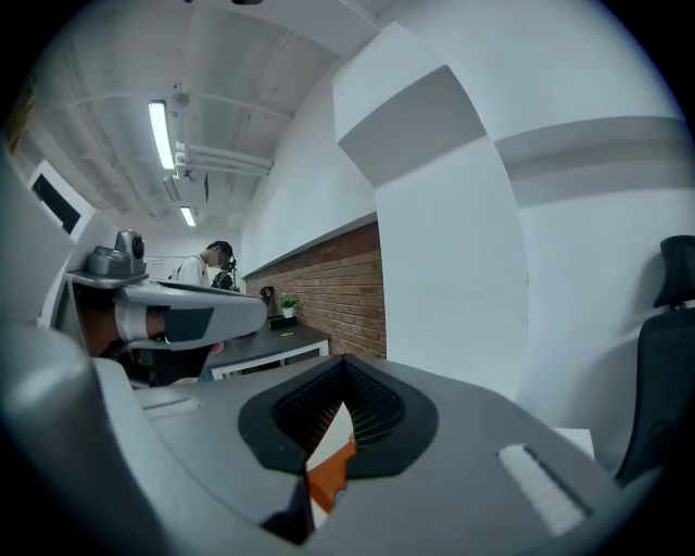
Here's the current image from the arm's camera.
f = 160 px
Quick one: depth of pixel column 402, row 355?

Roughly 493 millimetres from the viewpoint.

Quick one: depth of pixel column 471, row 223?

Roughly 331 millimetres from the viewpoint.

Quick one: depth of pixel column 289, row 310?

Roughly 1492 millimetres from the viewpoint.

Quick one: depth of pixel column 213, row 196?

Roughly 2646 millimetres from the viewpoint.

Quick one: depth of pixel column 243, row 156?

Roughly 1615 millimetres from the viewpoint.

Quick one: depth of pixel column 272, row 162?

Roughly 1848 millimetres from the viewpoint.

